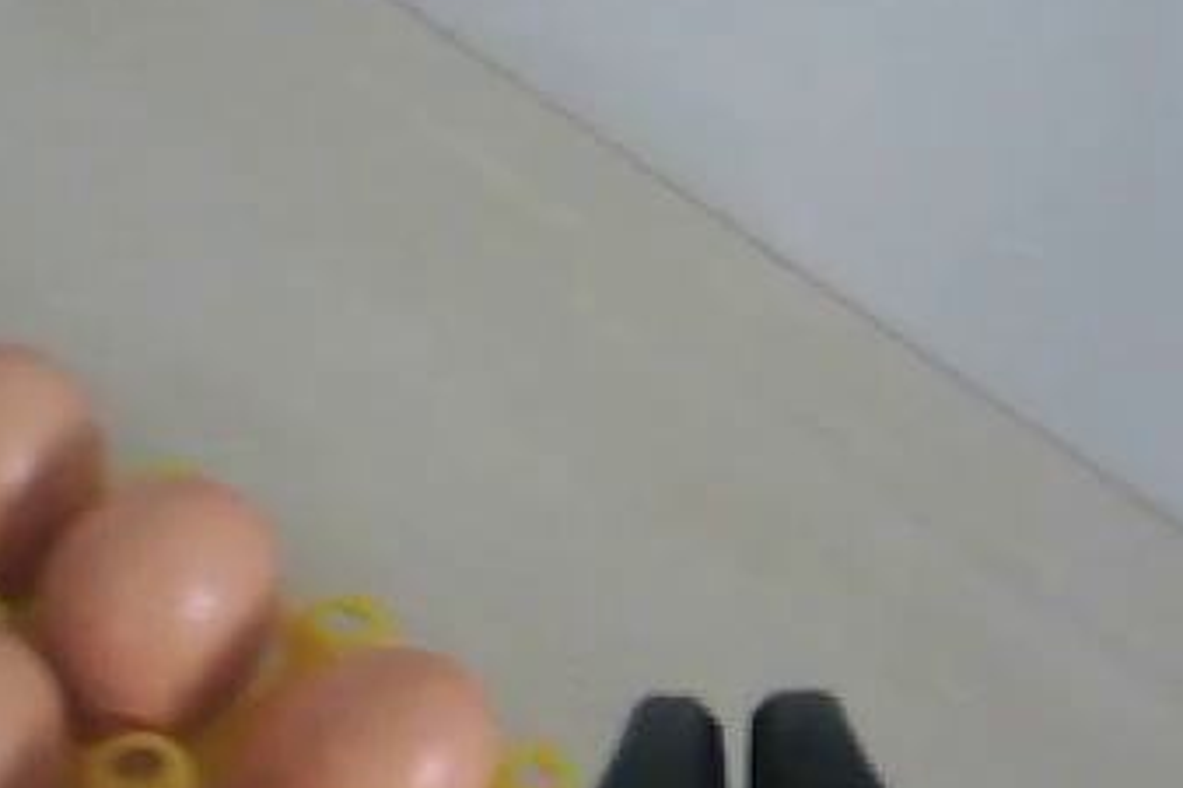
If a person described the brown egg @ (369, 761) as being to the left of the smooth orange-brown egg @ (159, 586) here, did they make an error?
yes

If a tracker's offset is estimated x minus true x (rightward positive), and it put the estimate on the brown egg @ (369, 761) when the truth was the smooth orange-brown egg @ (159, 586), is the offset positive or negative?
positive

